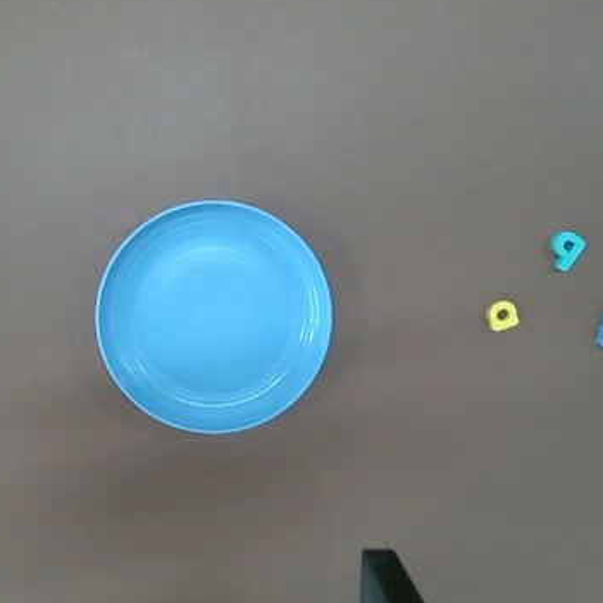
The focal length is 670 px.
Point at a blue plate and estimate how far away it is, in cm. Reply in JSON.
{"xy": [212, 304], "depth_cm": 57.3}
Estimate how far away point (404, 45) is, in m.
0.554
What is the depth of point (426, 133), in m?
0.565
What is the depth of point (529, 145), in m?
0.570
